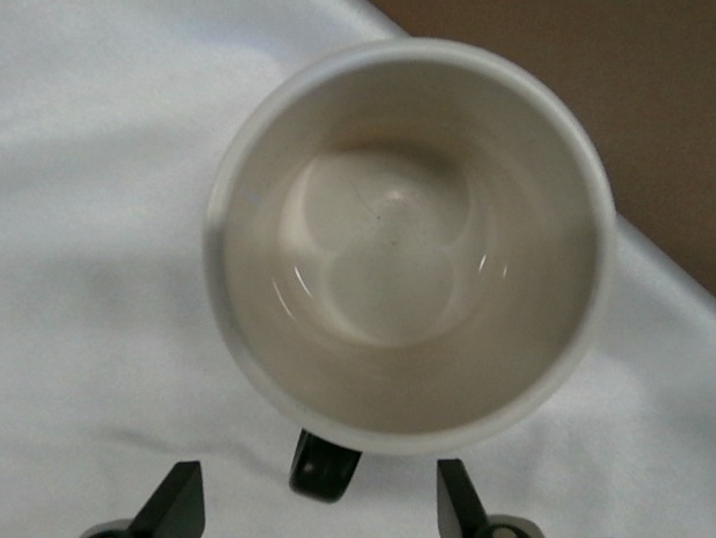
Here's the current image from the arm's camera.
**Question:** Let me know the depth of the white mug at (407, 239). I need it in cm. Reply in plain English.
**Answer:** In camera coordinates, the white mug at (407, 239) has a depth of 20 cm.

**Question:** distance camera pixel (651, 476)
I need it in cm. Reply in plain English.
**Answer:** In this image, the depth of pixel (651, 476) is roughly 21 cm.

**Question:** distance from camera to pixel (311, 34)? I need it in cm. Reply in plain English.
**Answer:** From the viewpoint of this photo, pixel (311, 34) is 19 cm away.

**Question:** Is pixel (312, 295) out past 8.7 cm from the camera?
**Answer:** yes

**Question:** camera to pixel (555, 72) distance pls
I need it in cm. Reply in plain English.
**Answer:** The distance from the camera to pixel (555, 72) comes out to 19 cm.

**Question:** Of the two, pixel (218, 534) and pixel (478, 429), which is closest to the camera? Reply in plain English.
**Answer:** Between pixel (478, 429) and pixel (218, 534), the nearer to the camera turns out to be pixel (478, 429).

**Question:** How much is the distance from pixel (461, 181) to the white mug at (407, 239)? I need it in cm. Reply in plain English.
**Answer:** From pixel (461, 181) to the white mug at (407, 239) it is 3 cm.

**Question:** How much distance lies between pixel (312, 295) and pixel (478, 429), point to point? I need it in cm. Reply in plain English.
**Answer:** The real-world distance between pixel (312, 295) and pixel (478, 429) is approximately 8 cm.

